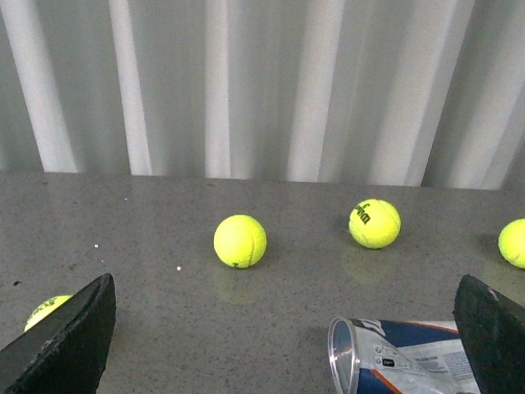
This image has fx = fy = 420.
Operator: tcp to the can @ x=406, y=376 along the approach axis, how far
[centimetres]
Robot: 13.9 cm
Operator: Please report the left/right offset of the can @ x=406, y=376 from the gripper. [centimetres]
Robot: right by 12.0 cm
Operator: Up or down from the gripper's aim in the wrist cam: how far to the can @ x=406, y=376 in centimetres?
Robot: down by 21.3 cm
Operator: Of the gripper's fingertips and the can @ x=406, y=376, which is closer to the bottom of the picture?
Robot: the can @ x=406, y=376
